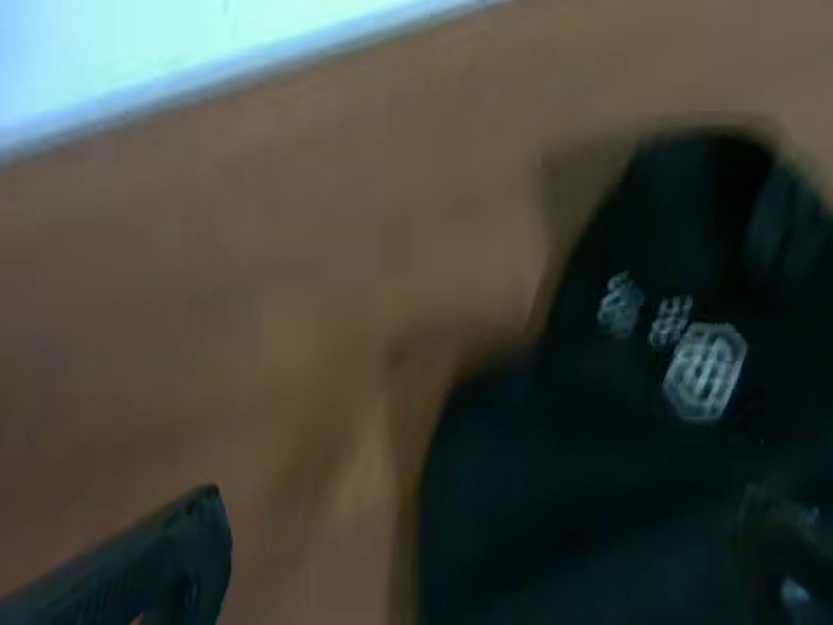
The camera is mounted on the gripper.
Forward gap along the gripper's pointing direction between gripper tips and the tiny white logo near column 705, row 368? 8.0 cm
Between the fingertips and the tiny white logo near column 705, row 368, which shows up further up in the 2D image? The tiny white logo near column 705, row 368
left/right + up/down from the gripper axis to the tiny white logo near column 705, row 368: Right 6.9 cm and down 2.1 cm
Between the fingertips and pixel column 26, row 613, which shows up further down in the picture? Pixel column 26, row 613
